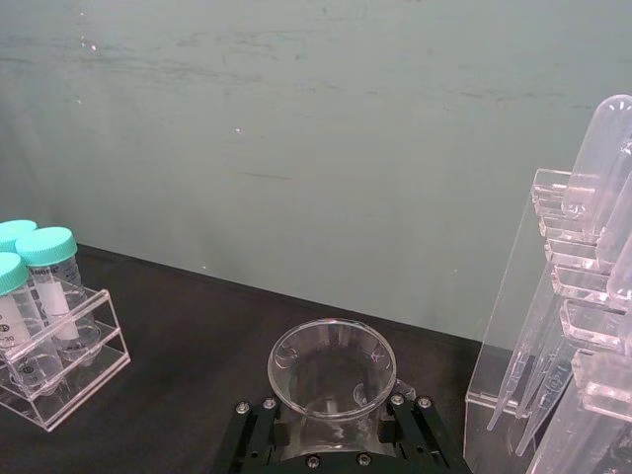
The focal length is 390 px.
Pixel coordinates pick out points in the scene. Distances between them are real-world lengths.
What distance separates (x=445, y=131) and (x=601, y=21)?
0.747ft

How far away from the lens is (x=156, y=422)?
0.926 ft

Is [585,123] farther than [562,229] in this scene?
Yes

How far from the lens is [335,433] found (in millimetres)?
131

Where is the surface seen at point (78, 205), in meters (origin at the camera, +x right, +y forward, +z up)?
(-0.640, 1.047, 0.088)

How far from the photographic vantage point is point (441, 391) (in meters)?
0.307

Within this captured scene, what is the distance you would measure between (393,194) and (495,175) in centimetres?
17.3

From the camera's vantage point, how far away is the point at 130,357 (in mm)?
336

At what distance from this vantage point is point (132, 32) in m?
0.738

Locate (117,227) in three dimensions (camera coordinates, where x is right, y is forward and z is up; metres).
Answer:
(-0.528, 1.035, 0.028)

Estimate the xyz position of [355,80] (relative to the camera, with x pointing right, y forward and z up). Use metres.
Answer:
(0.068, 0.634, 0.258)

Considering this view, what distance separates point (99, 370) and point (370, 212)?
54.3 centimetres

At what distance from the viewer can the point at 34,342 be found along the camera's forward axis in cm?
25.2

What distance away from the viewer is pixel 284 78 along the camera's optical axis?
675 millimetres

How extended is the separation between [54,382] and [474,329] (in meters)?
0.758

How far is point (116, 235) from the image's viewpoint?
1054mm

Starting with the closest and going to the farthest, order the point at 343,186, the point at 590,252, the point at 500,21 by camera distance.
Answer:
the point at 590,252
the point at 500,21
the point at 343,186

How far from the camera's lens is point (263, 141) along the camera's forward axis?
0.753m

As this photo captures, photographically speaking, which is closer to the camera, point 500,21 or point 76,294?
point 76,294

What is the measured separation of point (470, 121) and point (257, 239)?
501mm

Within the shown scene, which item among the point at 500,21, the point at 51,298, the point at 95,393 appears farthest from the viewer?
the point at 500,21

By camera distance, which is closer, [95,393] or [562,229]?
[562,229]

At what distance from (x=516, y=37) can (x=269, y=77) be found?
391 mm
